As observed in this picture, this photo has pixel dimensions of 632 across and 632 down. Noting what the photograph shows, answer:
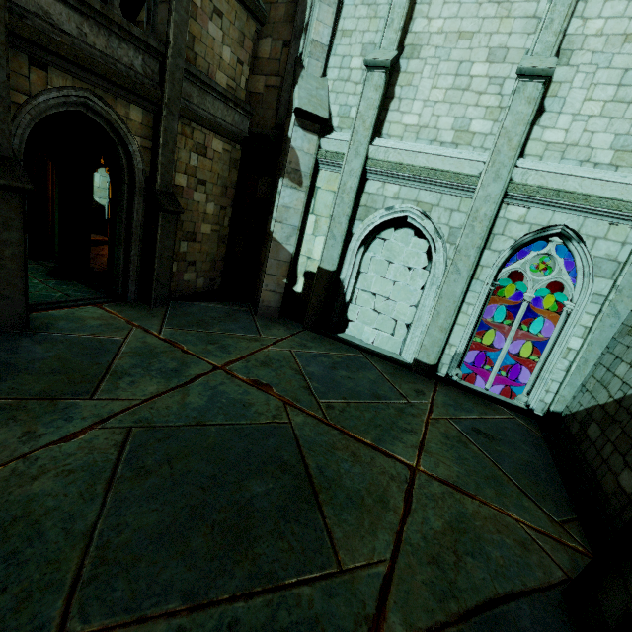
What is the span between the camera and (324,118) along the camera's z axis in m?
8.30

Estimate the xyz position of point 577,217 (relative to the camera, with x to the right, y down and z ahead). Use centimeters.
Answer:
(562, -211, 680)

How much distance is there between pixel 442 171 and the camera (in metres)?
7.61

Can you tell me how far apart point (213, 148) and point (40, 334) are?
20.8ft

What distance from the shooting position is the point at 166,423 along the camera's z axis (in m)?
4.60

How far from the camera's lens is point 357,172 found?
835 cm

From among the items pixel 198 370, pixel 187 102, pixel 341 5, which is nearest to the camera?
pixel 198 370

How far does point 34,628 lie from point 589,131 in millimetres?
10866

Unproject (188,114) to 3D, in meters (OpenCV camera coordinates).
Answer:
(-3.18, -5.03, 7.87)

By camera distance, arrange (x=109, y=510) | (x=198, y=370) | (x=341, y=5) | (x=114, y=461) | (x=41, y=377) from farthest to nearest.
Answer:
(x=341, y=5) > (x=198, y=370) > (x=41, y=377) > (x=114, y=461) > (x=109, y=510)

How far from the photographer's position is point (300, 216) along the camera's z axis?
9.28 metres

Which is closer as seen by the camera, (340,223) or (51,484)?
(51,484)

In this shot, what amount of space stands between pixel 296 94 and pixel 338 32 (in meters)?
2.30

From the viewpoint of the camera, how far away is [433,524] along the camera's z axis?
4043mm

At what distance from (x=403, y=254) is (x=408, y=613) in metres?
7.61

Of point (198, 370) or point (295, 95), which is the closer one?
point (198, 370)

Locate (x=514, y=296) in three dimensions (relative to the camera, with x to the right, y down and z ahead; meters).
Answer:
(5.00, -0.48, 7.94)

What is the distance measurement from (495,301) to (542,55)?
5.30m

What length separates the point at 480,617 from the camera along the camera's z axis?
3.13 meters

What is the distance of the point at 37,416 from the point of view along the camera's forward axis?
13.6 feet

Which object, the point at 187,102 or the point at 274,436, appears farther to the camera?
the point at 187,102

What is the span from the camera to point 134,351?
6.25 metres

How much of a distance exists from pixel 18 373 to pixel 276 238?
6451 millimetres
